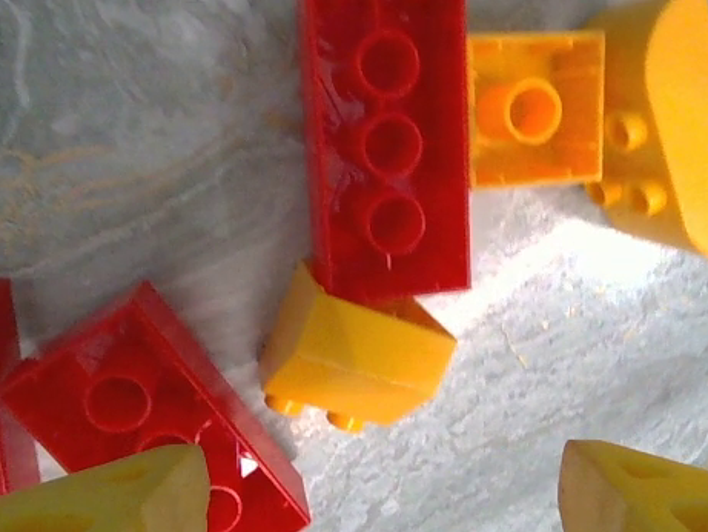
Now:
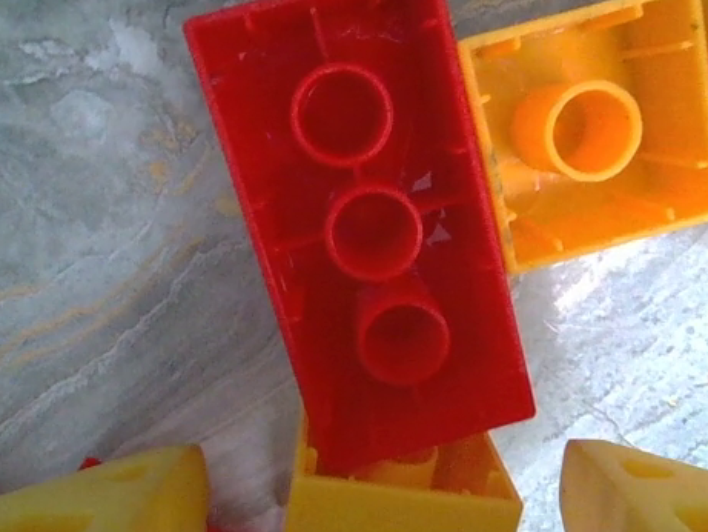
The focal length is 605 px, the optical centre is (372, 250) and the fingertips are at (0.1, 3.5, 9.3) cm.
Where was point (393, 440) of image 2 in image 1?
[375, 289]
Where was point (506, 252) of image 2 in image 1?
[471, 176]
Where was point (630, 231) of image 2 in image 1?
[544, 178]
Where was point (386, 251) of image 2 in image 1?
[395, 160]
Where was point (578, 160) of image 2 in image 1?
[520, 127]
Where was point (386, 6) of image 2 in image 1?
[428, 4]
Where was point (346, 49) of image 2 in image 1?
[398, 23]
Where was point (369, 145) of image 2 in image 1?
[400, 88]
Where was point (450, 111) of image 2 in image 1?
[456, 78]
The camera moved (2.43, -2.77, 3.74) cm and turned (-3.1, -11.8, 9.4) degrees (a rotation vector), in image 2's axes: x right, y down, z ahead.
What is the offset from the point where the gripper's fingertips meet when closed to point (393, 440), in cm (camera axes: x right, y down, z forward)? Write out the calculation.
Match in image 1: (375, 289)
Lens distortion: small
Without the rotation = (375, 289) rotated by (3.1, 11.8, -9.4) degrees = (505, 245)
Disparity in y = 245 − 440 = -195 px
Pixels from centre = 245 − 250 = -5 px
Depth = (focal length × move down − pixels from centre × move ahead) ÷ disparity = (605 × (-2.77) − (-5) × 3.74) ÷ (-195) = (-1675.85 − (-18.7)) ÷ (-195) = -1657.15 ÷ (-195) = 8.5 cm
Right of the camera = (x − centre x) × depth ÷ focal length = (393 − 372) × 8.5 ÷ 605 = 0.3 cm
Down from the camera = (y − centre y) × depth ÷ focal length = (440 − 250) × 8.5 ÷ 605 = 2.7 cm
Offset = (right, down, depth) − fingertips = (0.3, 2.7, 8.5) − (0.1, 3.5, 9.3) = (0.2, -0.8, -0.8) cm
Between the fingers? maybe
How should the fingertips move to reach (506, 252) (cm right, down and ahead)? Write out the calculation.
Match in image 1: (471, 176)
Lens distortion: small
Without the rotation = (471, 176) rotated by (3.1, 11.8, -9.4) degrees = (589, 111)
Disparity in y = 111 − 252 = -141 px
Pixels from centre = 111 − 250 = -139 px
Depth = (focal length × move down − pixels from centre × move ahead) ÷ disparity = (605 × (-2.77) − (-139) × 3.74) ÷ (-141) = (-1675.85 − (-519.86)) ÷ (-141) = -1155.99 ÷ (-141) = 8.2 cm
Right of the camera = (x − centre x) × depth ÷ focal length = (506 − 372) × 8.2 ÷ 605 = 1.8 cm
Down from the camera = (y − centre y) × depth ÷ focal length = (252 − 250) × 8.2 ÷ 605 = 0.0 cm
Offset = (right, down, depth) − fingertips = (1.8, 0.0, 8.2) − (0.1, 3.5, 9.3) = (1.7, -3.5, -1.1) cm
Between the fingers? no
